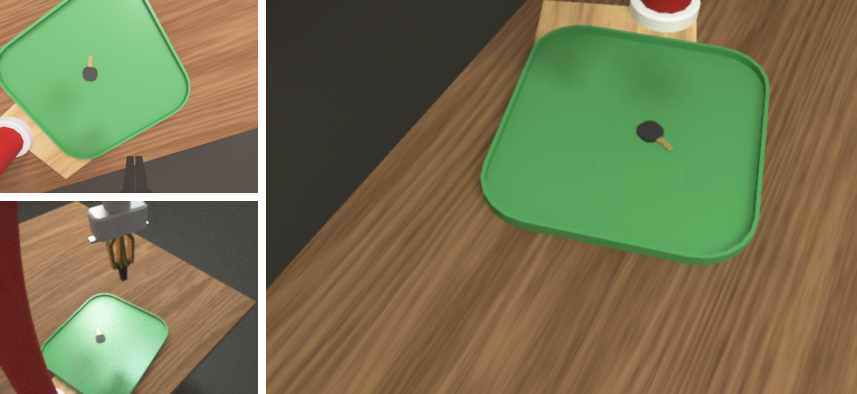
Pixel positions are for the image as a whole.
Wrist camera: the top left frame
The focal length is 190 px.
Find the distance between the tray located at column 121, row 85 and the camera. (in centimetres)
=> The camera is 37.5 cm from the tray located at column 121, row 85.
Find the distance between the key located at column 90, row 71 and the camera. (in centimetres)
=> The camera is 35.9 cm from the key located at column 90, row 71.
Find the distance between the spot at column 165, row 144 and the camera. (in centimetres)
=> The camera is 43.4 cm from the spot at column 165, row 144.
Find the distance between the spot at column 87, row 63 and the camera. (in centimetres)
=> The camera is 35.7 cm from the spot at column 87, row 63.
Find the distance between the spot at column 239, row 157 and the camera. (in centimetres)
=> The camera is 128.0 cm from the spot at column 239, row 157.
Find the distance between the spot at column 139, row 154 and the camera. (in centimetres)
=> The camera is 44.2 cm from the spot at column 139, row 154.
